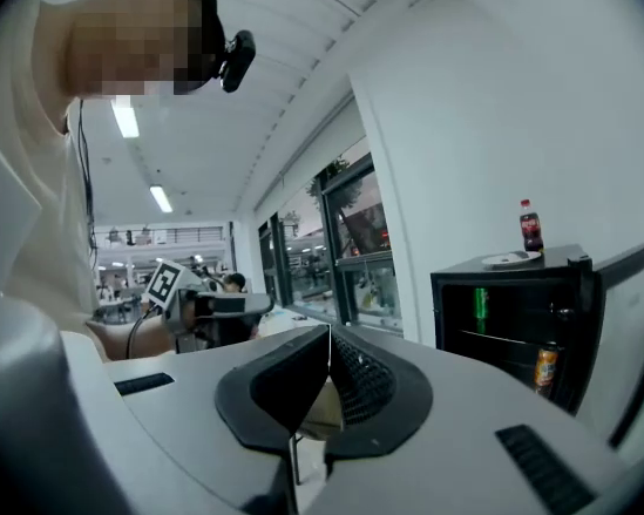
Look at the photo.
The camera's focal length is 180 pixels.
When the spot at (354, 106) and the spot at (291, 282) are compared by distance to the camera, the closer is the spot at (354, 106).
Seen from the camera, the spot at (338, 231) lies at a depth of 6 feet.
The real-world distance between the spot at (338, 231) and the spot at (297, 311) is approximately 5 feet.
